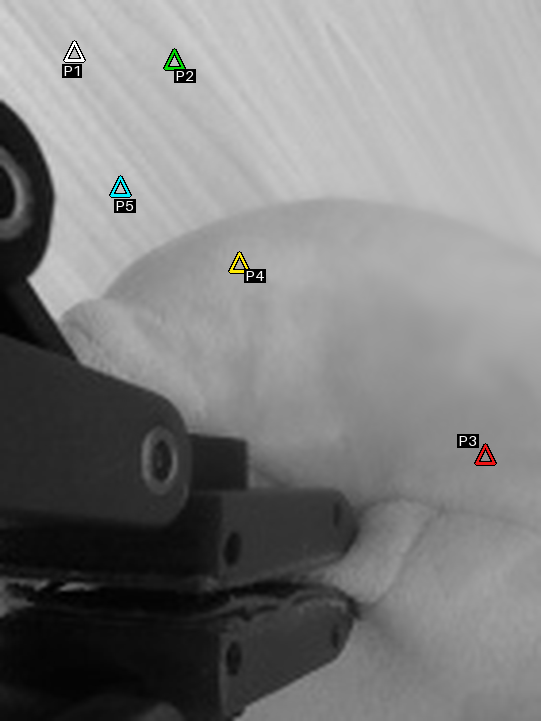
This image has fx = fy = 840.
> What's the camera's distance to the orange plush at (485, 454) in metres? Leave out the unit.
0.100
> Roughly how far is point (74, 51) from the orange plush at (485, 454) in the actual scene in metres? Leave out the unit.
0.170
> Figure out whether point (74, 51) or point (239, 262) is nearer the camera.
point (239, 262)
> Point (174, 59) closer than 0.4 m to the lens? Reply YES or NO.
YES.
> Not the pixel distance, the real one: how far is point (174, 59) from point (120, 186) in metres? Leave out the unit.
0.046
